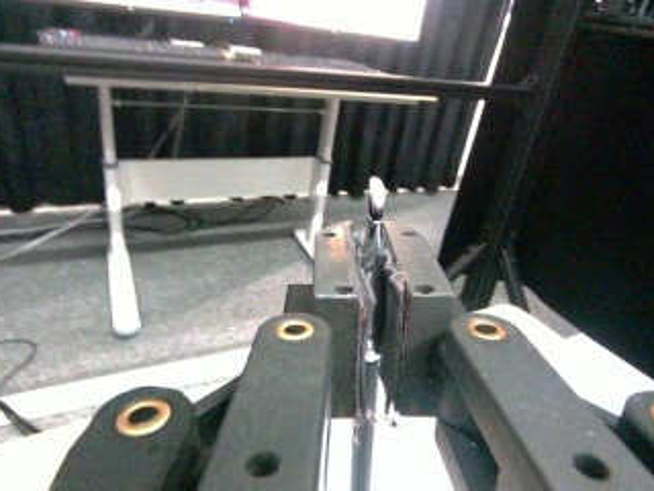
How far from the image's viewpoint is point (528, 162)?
1292 millimetres

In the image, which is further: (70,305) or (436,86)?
(70,305)

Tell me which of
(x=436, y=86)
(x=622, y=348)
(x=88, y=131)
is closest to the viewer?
(x=436, y=86)

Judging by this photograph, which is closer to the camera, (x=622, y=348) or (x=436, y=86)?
(x=436, y=86)

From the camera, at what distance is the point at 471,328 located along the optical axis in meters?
0.073

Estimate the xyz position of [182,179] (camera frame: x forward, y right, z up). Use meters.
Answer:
(1.537, -0.500, 0.231)

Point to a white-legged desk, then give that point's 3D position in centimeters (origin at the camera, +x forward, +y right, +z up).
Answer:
(121, 254), at (148.3, -69.1, -3.1)

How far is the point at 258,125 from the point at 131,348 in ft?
3.403

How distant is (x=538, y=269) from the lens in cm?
139.3

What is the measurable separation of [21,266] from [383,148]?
170.2cm

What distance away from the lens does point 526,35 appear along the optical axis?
118.3cm

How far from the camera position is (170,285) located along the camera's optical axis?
153.8 centimetres

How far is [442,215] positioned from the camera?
7.863 ft

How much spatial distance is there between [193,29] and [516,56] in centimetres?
104.9

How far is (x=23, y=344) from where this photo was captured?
1.228 metres

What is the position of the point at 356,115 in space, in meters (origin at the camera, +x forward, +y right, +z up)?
(2.190, 0.146, 0.640)

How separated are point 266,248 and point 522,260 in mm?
972

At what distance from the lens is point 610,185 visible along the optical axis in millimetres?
1165
